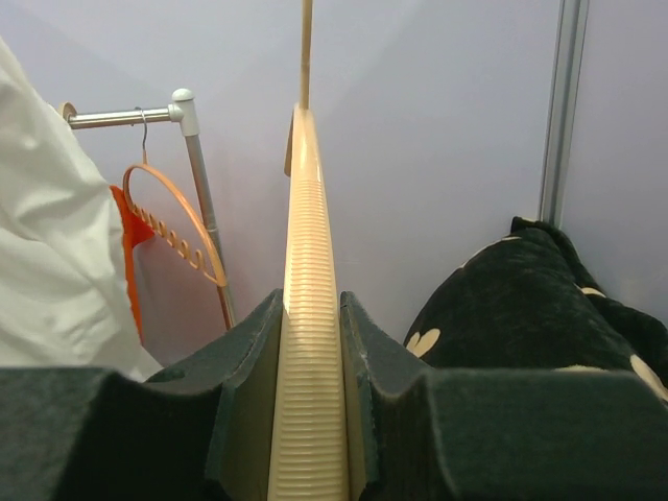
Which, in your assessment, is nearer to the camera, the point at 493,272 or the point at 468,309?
the point at 468,309

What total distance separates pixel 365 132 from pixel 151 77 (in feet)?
1.34

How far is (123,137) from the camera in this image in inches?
31.15

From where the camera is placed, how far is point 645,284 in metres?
0.47

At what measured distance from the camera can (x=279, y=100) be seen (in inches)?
28.62

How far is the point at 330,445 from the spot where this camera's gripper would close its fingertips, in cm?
6.0

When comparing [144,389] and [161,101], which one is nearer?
[144,389]

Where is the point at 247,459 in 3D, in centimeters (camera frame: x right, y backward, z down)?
(-1.7, -8.2, 4.3)

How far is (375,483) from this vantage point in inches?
2.57

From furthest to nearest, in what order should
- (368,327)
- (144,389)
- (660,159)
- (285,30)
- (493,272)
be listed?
(285,30) → (493,272) → (660,159) → (368,327) → (144,389)

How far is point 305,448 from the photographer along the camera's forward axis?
0.10 metres

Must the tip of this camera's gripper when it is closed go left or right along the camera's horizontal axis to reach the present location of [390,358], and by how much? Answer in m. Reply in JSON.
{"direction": "right", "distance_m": 0.019}

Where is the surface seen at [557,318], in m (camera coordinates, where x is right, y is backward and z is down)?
(0.234, -0.416, 0.073)

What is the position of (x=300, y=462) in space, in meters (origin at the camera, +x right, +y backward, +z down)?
(-0.007, -0.092, 0.049)

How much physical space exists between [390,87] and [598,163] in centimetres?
34.1

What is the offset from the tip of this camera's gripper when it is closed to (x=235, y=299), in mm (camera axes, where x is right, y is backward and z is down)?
(-201, -730, 91)

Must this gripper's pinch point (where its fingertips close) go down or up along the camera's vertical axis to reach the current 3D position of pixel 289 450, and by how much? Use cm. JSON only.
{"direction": "down", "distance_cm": 2.8}

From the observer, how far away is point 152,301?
91.2cm

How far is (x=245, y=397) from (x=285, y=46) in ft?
2.38

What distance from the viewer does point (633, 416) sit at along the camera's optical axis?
1.25 inches

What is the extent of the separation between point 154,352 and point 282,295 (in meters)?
0.94

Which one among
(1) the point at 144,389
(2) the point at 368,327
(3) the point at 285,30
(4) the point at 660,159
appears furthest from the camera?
(3) the point at 285,30

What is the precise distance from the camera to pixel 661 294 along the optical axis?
0.44m

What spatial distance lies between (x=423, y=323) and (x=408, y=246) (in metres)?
0.23

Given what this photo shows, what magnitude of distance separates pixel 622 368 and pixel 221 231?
0.69 meters

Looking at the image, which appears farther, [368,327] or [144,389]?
[368,327]

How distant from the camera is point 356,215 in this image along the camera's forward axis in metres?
0.78
